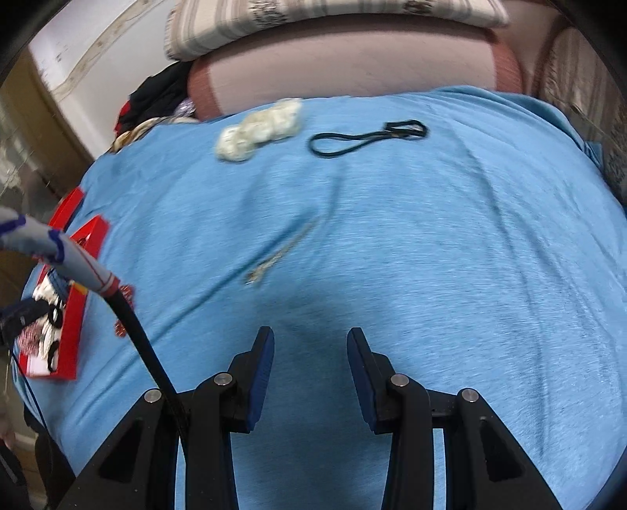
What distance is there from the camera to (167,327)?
0.168 metres

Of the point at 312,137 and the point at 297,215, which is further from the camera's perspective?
the point at 312,137

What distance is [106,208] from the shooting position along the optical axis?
338mm

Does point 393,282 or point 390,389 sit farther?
point 393,282

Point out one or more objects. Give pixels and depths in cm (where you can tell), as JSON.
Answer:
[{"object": "pin", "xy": [282, 251], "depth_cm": 18.4}, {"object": "cable", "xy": [129, 314]}]

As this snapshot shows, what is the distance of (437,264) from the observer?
5.91 inches

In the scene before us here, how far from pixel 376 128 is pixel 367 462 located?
0.325 meters

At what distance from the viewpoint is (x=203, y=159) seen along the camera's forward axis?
307mm

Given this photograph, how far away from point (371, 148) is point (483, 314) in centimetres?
19.7

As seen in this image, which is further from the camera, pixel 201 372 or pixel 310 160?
pixel 310 160

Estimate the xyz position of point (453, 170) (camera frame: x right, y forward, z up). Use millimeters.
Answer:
(141, 189, 97)

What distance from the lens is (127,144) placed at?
484 mm

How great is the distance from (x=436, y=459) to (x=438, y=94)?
1.697 ft

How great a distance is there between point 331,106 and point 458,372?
1.269ft

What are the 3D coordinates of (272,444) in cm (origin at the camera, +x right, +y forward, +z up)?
(-2.2, 11.2, -10.1)

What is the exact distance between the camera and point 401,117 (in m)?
0.261

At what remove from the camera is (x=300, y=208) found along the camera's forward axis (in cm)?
20.2

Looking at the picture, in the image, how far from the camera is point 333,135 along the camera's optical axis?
24.8 centimetres
